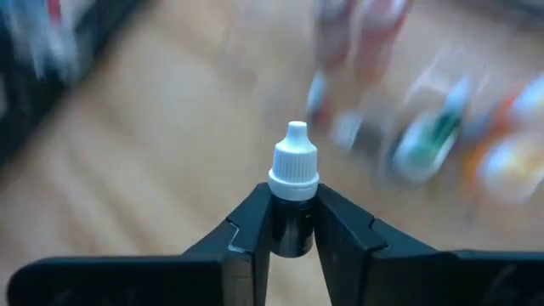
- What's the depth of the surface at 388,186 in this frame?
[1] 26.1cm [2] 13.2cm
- 1
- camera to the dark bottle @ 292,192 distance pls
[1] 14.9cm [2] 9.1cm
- 2
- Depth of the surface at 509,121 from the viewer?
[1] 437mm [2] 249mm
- 2
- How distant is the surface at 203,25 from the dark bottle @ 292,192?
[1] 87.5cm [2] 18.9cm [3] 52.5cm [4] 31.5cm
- 4
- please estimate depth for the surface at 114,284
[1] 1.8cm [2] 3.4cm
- 2
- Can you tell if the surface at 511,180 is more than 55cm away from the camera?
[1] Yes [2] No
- 2
